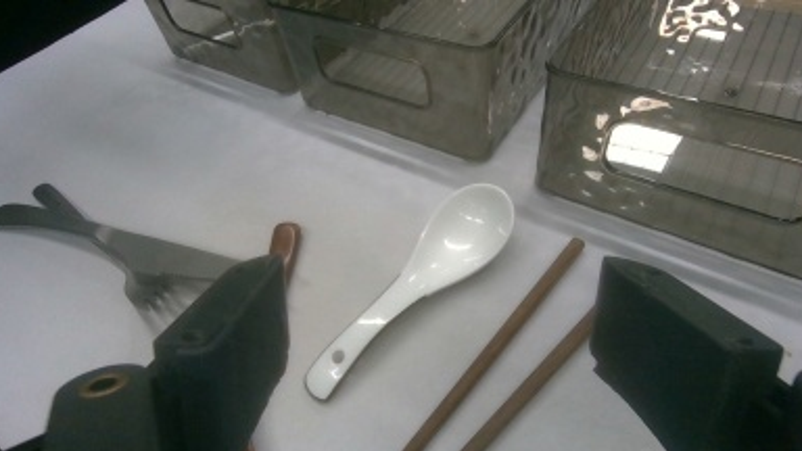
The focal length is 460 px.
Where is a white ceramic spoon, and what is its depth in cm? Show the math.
Location: (464, 234)
Edge pixels: (308, 389), (504, 193)
Apparent size = √((504 - 308)² + (389 - 193)²) = 277 px
Physical size ≈ 14.0 cm
Distance from the camera = focal length × physical size / apparent size = 460 × 14.0 / 277 = 23.2 cm
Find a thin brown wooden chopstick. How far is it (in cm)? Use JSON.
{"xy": [491, 349], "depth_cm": 20.6}
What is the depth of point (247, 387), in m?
0.077
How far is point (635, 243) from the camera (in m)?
0.231
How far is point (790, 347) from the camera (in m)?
0.191
